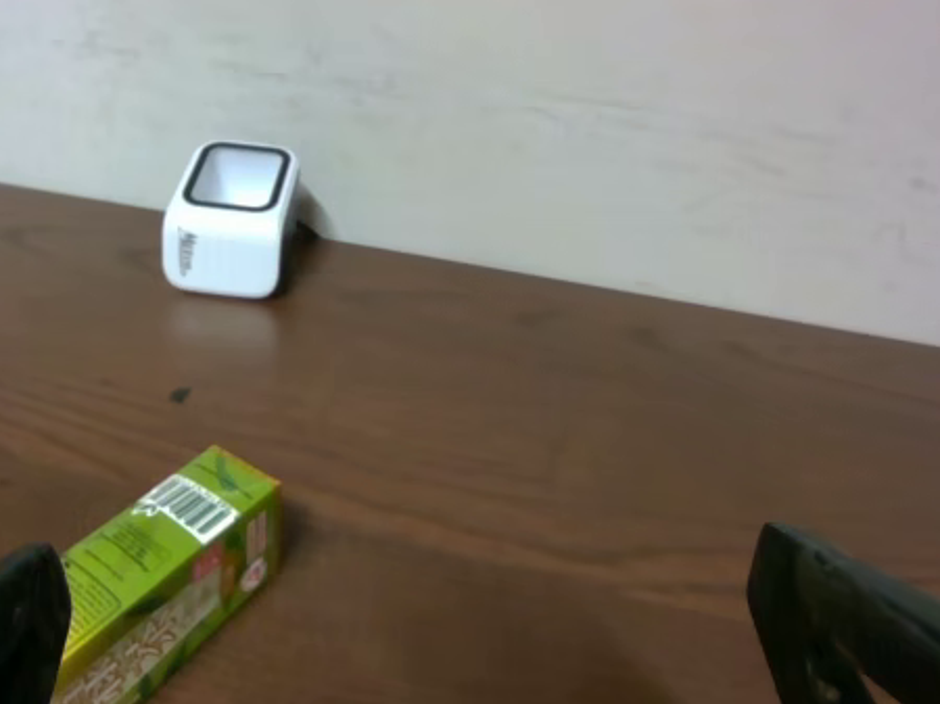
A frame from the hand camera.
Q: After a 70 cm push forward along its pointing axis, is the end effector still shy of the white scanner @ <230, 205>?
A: No
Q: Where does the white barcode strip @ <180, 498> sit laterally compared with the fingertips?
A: 7.9 cm left
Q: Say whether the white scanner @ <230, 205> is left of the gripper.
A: Yes
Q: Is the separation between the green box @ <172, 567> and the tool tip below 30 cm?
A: Yes
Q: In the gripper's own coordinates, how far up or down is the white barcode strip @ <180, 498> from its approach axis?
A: 8.3 cm down
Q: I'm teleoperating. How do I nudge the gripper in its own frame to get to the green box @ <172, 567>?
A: 7.3 cm left, 8.7 cm down, 9.9 cm forward
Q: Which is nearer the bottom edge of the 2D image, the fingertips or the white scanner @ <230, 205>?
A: The fingertips
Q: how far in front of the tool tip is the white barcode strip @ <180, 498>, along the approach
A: 13.0 cm
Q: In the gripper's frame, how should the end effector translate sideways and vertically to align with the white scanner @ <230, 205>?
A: 12.1 cm left, 3.9 cm down
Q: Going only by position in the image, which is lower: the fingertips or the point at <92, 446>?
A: The fingertips
